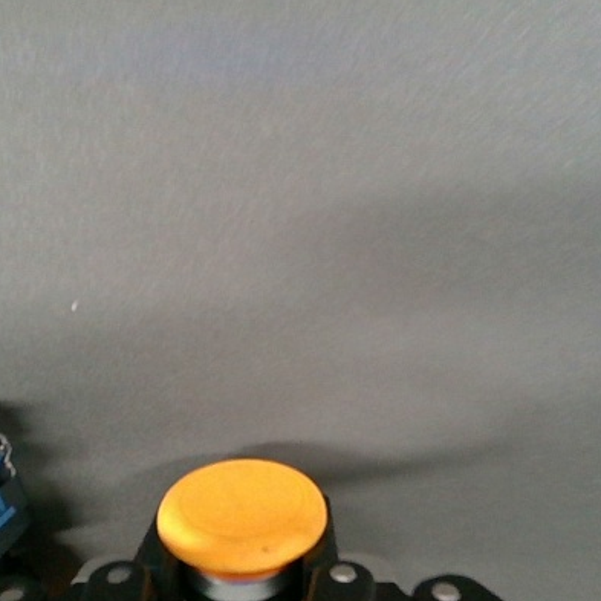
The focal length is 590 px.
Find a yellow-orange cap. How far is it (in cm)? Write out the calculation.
Position in the image: (239, 517)
Opposite edges: (158, 518), (326, 518)
Apparent span = 326 - 158 = 168 px
Real span: about 3.8 cm
Depth = focal length * real span / apparent span = 590 * 3.8 / 168 = 13.3 cm
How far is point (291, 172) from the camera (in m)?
0.148
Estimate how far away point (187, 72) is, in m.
0.143
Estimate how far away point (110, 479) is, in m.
0.170
